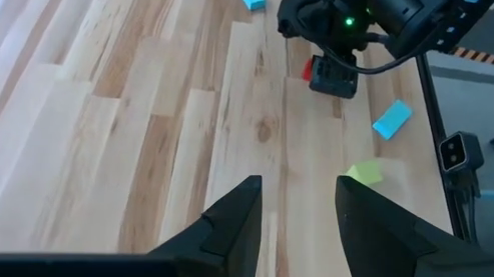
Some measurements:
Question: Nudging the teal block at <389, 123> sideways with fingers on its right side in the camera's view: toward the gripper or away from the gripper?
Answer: Toward the gripper

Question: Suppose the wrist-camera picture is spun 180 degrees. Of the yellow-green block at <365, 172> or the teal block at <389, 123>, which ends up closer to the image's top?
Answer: The yellow-green block

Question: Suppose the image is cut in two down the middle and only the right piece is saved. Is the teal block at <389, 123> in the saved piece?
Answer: Yes

